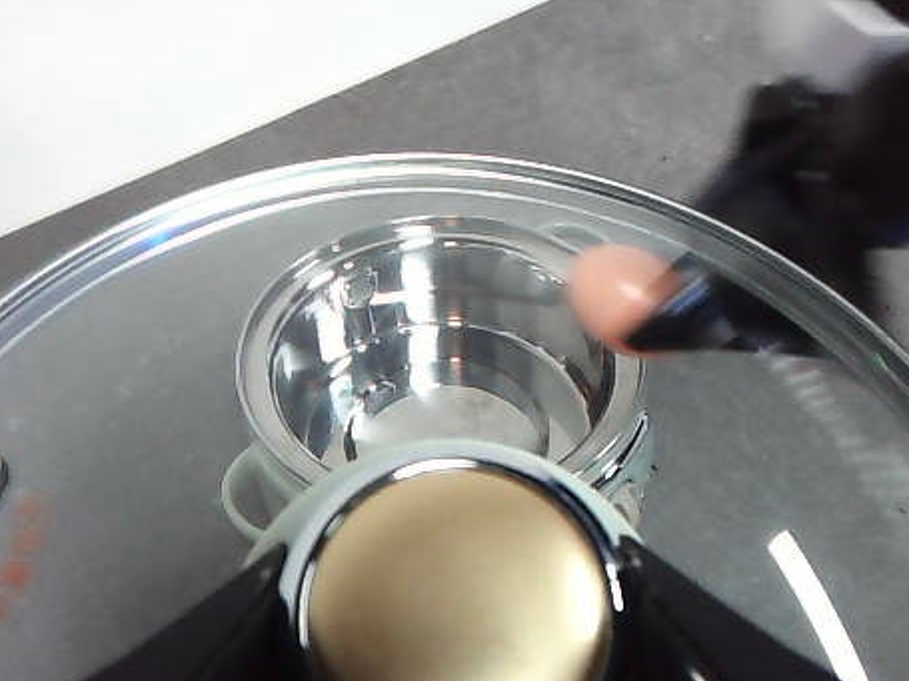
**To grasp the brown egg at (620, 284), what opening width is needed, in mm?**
That'd be about 25 mm.

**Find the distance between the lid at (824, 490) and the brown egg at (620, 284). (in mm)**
The distance is about 444 mm.

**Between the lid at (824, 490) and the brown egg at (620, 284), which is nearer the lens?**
The brown egg, I think.

